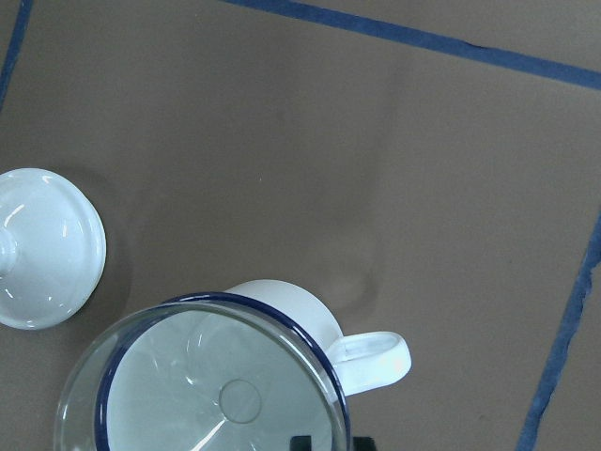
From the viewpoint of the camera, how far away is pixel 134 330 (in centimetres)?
19.3

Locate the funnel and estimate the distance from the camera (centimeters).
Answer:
(201,395), 20.2 centimeters

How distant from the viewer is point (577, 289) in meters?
0.246

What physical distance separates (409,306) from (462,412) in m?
0.069

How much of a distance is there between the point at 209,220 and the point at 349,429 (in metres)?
0.152

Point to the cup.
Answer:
(281, 302)

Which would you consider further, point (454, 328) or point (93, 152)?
point (93, 152)

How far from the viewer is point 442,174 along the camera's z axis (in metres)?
0.256

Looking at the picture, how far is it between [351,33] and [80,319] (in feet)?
0.832

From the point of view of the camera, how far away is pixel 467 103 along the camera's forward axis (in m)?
0.253

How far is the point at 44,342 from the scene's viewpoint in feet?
0.972

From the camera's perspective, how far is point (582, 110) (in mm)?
244

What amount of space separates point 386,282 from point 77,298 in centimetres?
19.7

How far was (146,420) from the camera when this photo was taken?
203 mm

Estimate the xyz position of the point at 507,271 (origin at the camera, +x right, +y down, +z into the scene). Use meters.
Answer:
(0.119, 0.025, 0.251)

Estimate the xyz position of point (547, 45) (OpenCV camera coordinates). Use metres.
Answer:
(0.139, -0.103, 0.245)

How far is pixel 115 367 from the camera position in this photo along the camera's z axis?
0.658 ft

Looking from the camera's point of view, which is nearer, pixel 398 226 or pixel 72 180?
pixel 398 226

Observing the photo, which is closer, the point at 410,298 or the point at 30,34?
the point at 410,298
